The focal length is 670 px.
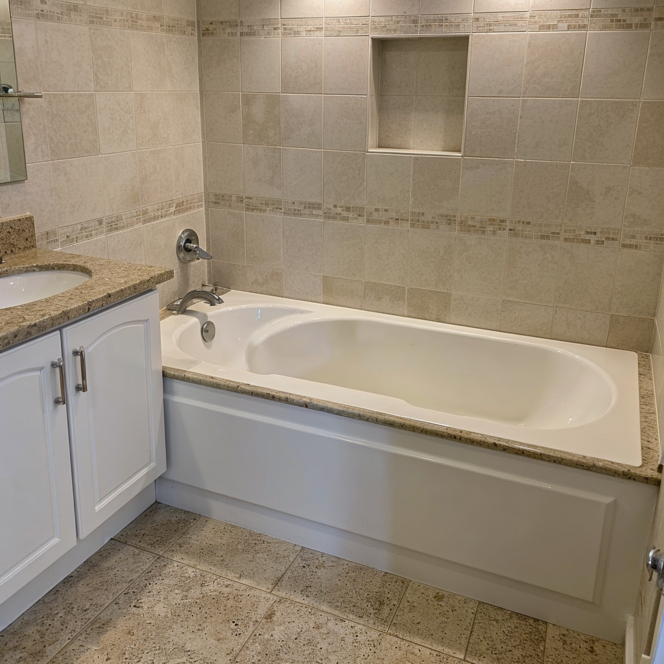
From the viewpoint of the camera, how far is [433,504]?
2.05 meters

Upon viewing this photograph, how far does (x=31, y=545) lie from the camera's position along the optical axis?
178 centimetres

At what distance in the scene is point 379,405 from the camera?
2111 millimetres

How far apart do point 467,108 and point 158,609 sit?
6.75 feet

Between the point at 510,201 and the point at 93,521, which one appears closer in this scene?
the point at 93,521

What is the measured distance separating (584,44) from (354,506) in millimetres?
1782

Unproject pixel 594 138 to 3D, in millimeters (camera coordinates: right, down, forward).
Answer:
(950, -701, 2414)

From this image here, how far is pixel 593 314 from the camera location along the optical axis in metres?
2.61

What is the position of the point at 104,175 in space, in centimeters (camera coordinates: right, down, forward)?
(-86, -59, 251)

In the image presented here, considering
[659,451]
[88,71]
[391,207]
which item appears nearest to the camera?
[659,451]

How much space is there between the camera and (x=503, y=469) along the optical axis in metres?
1.93

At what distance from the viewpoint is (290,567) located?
2.22 meters

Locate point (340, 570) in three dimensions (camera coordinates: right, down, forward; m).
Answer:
(0.03, 0.79, 2.21)

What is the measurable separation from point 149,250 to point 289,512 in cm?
126

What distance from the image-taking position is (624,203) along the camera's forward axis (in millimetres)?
2443

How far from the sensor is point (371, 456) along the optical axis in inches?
82.4

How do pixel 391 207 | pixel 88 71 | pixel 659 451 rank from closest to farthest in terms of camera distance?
pixel 659 451 < pixel 88 71 < pixel 391 207

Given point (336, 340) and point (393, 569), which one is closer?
point (393, 569)

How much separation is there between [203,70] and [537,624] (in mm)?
2547

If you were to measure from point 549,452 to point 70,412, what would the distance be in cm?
133

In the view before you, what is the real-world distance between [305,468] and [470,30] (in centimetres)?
170

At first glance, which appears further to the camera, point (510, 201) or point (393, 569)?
point (510, 201)

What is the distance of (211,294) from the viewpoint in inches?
110
